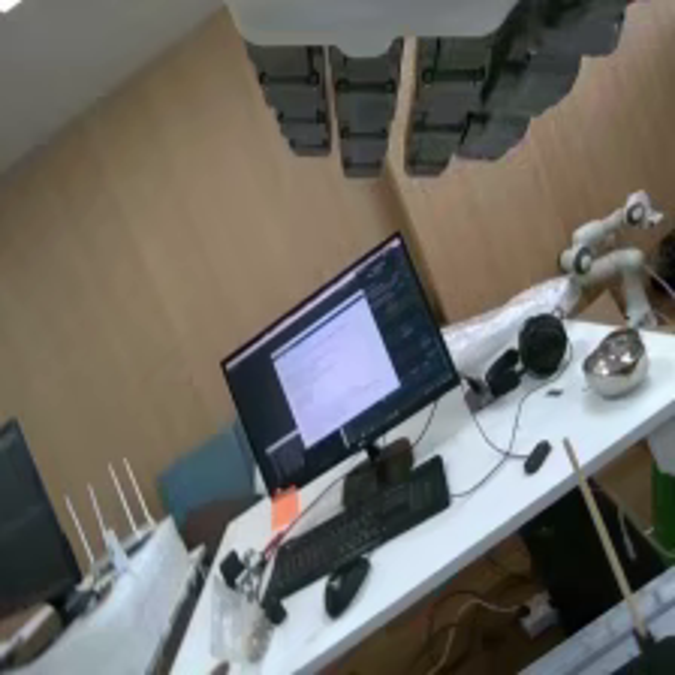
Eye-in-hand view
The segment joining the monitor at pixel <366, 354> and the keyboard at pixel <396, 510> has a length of 0.31 m.
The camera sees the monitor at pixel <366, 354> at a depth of 1.06 m.
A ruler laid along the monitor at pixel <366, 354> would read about 0.54 m.
